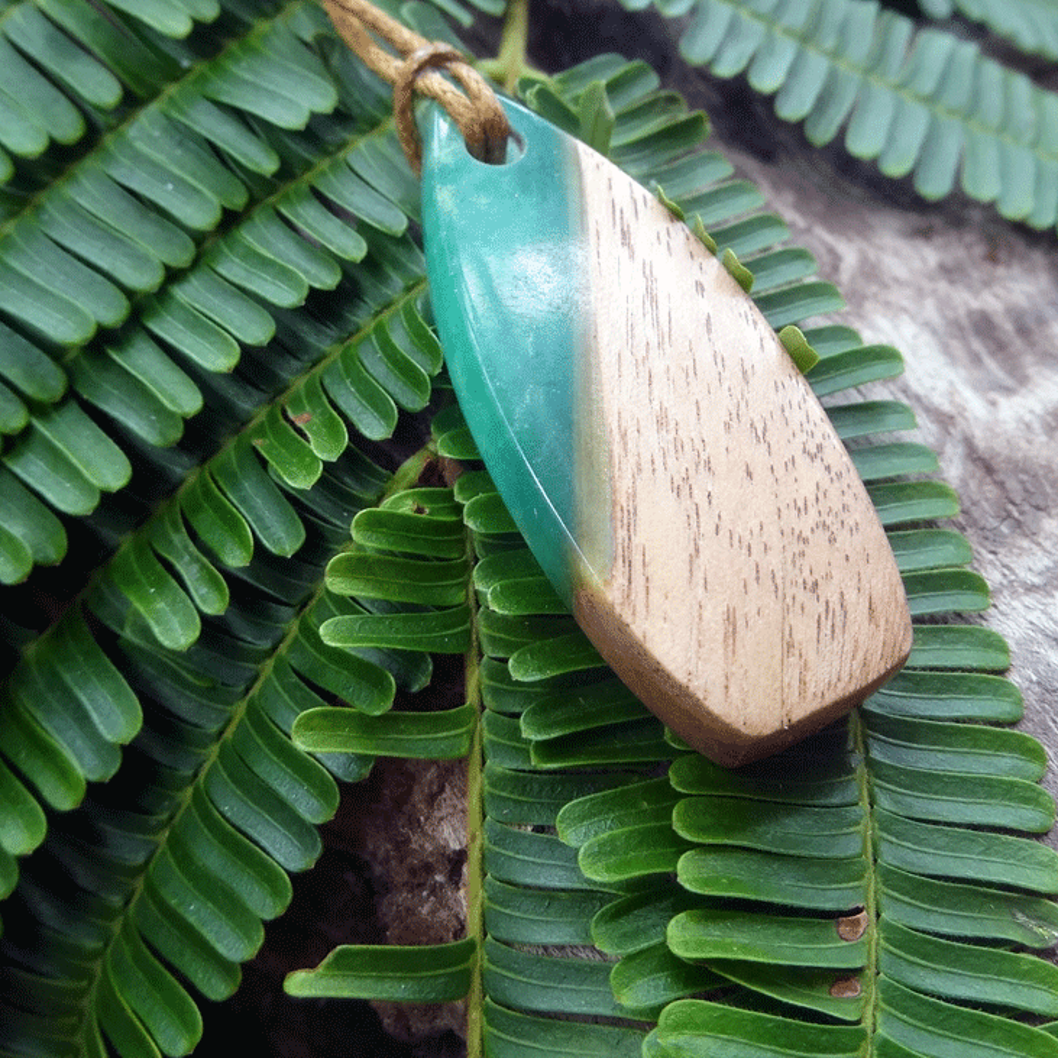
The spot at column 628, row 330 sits 10 centimetres from the camera.
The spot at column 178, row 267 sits 11 centimetres from the camera.
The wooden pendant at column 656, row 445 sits 10 centimetres from the camera.
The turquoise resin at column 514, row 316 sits 10 centimetres from the camera.
